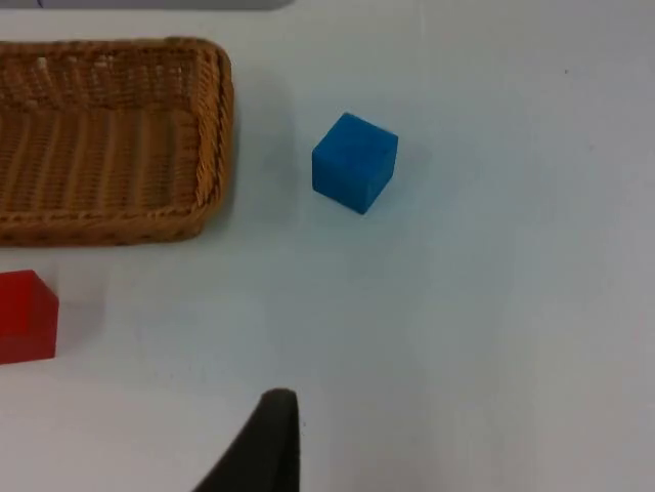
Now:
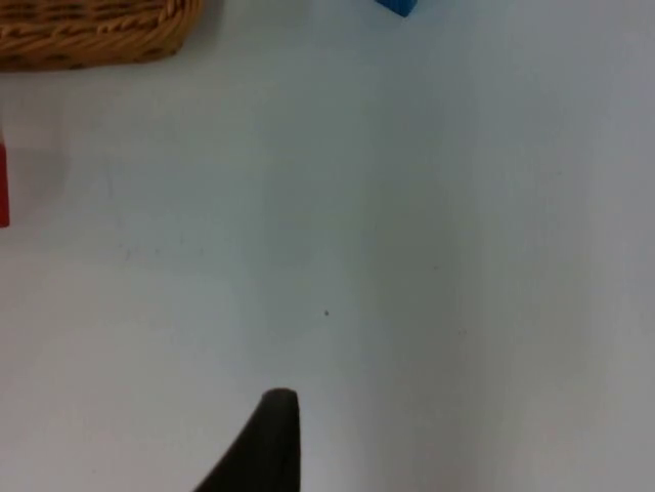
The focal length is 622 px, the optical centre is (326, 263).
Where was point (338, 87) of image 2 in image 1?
[315, 260]
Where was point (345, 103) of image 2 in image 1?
[320, 271]
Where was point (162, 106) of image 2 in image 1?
[183, 272]
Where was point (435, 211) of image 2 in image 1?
[389, 349]
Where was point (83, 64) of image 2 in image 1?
[127, 242]
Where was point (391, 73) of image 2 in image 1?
[354, 251]
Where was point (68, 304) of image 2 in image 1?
[94, 422]
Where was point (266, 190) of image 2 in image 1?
[259, 332]
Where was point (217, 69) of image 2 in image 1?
[226, 247]
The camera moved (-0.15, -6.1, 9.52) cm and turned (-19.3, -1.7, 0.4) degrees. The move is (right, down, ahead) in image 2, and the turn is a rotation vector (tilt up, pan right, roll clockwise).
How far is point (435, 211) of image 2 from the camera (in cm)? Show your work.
In image 1: (389, 349)
Lens distortion: small
With the camera's turn undone = (389, 349) rotated by (19.3, 1.7, -0.4) degrees = (409, 137)
Disparity in y = 137 - 211 = -74 px
Pixels from centre = 137 - 263 = -126 px
Depth = (focal length * move down - pixels from centre * move ahead) / disparity = (622 * (-6.1) - (-126) * 9.52) / (-74) = (-3794.2 - (-1199.52)) / (-74) = -2594.68 / (-74) = 35.1 cm
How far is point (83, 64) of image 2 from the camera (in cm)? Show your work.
In image 1: (127, 242)
Lens distortion: small
With the camera's turn undone = (127, 242) rotated by (19.3, 1.7, -0.4) degrees = (133, 24)
Disparity in x = 133 - 83 = 50 px
Pixels from centre = 133 - 326 = -193 px
Depth = (focal length * move right - pixels from centre * move ahead) / disparity = (622 * (-0.15) - (-193) * 9.52) / 50 = (-93.3 - (-1837.36)) / 50 = 1744.06 / 50 = 34.9 cm
